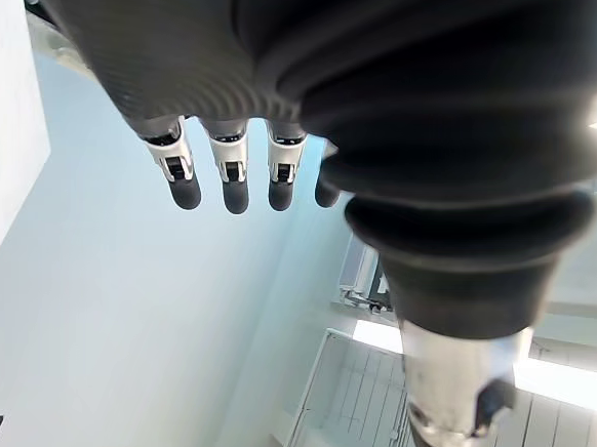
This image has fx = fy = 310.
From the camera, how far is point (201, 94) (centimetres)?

7.6 cm

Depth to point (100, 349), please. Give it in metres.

1.513 m

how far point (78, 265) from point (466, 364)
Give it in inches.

68.5 in

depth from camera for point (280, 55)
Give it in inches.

2.3 in

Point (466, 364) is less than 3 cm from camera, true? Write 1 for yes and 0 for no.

0

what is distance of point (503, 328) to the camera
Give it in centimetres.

6.6 cm

